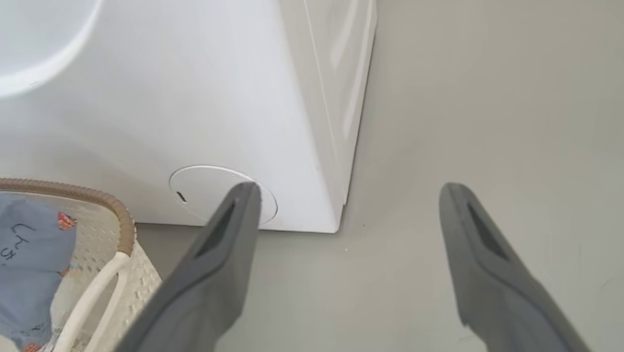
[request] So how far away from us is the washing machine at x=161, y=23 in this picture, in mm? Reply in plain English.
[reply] It's 272 mm away.
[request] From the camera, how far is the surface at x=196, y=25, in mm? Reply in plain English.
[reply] About 267 mm.
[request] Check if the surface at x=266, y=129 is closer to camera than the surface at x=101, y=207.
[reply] Yes.
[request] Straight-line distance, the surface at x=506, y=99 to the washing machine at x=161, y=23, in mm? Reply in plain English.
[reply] Roughly 440 mm in a straight line.
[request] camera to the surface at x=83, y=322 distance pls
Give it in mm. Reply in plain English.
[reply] Estimated at 298 mm.
